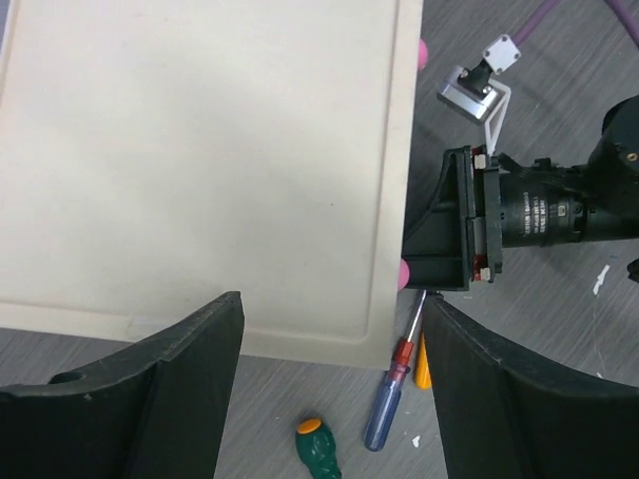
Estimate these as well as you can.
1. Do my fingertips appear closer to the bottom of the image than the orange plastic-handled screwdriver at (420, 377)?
No.
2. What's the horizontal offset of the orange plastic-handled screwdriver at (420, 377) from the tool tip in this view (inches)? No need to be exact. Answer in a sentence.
Lining my fingers up with the orange plastic-handled screwdriver at (420, 377) takes a sideways move of 3 inches to the right.
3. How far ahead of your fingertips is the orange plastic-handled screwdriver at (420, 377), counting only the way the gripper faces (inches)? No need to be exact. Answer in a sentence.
Only counting the approach direction, the orange plastic-handled screwdriver at (420, 377) is forward of the fingertip plane by 3 inches.
